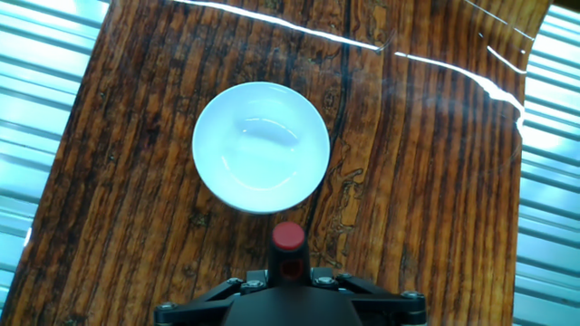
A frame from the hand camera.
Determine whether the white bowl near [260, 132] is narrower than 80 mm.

No

